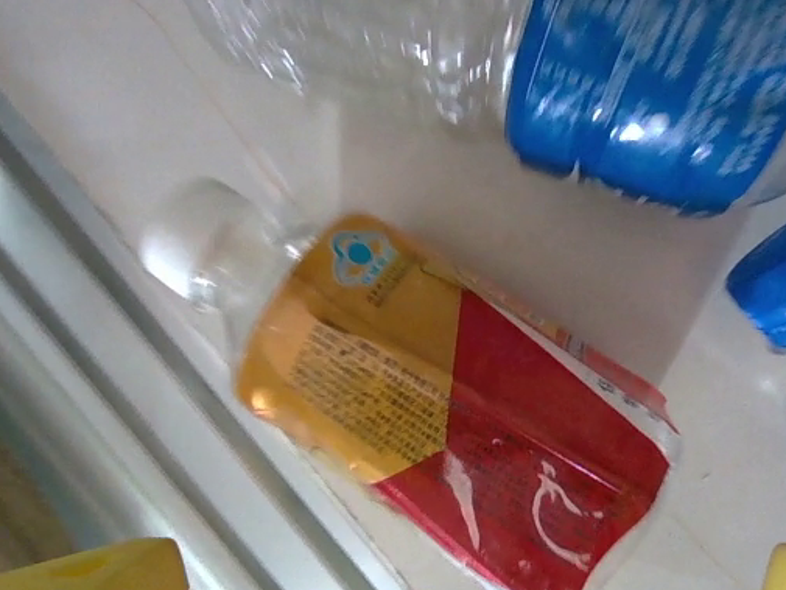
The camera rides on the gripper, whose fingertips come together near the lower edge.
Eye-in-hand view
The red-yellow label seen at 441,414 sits 3.7cm from the gripper's fingertips.
